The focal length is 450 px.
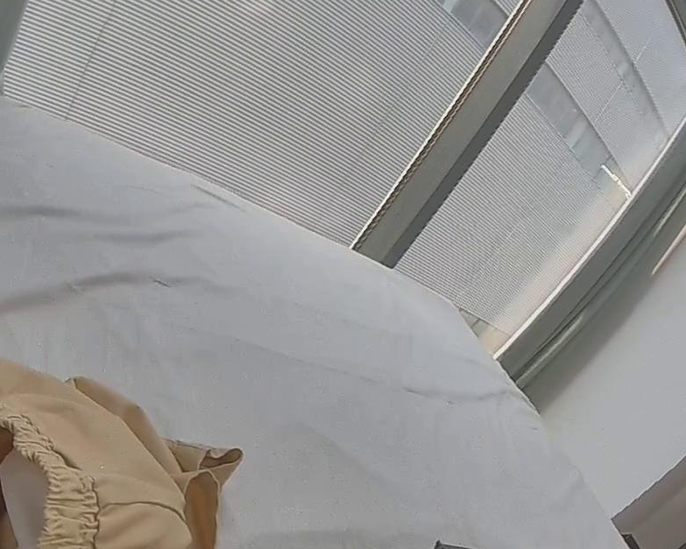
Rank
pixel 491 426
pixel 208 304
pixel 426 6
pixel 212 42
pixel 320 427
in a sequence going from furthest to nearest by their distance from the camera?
pixel 426 6 → pixel 212 42 → pixel 491 426 → pixel 208 304 → pixel 320 427

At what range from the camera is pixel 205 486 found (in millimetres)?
280

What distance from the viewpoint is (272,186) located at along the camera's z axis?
56.06 inches

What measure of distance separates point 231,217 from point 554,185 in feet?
4.46

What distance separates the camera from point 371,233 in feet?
5.47

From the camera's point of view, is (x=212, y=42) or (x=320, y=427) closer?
(x=320, y=427)

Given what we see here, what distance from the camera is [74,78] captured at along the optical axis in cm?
99.3

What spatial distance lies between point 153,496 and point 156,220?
642mm

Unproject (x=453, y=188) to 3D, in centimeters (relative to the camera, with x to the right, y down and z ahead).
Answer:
(37.4, -28.7, 156.3)

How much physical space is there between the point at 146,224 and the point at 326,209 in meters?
0.90

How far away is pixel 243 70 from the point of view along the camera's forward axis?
120.4 centimetres

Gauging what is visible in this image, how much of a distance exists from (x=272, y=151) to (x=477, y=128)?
0.67 m

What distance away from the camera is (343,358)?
2.529 ft

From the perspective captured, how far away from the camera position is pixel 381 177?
5.224 ft

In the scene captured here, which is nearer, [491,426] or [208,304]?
[208,304]

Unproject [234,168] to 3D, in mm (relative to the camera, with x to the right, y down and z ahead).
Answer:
(-315, -324, 1335)

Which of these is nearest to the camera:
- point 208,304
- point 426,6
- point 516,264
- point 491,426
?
point 208,304

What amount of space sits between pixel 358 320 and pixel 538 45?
110.6 cm

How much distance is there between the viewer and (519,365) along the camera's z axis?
211.8cm

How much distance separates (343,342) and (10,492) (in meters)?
0.67

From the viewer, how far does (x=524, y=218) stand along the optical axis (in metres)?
1.83

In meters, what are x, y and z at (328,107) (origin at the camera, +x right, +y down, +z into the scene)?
(-0.028, -0.509, 1.377)
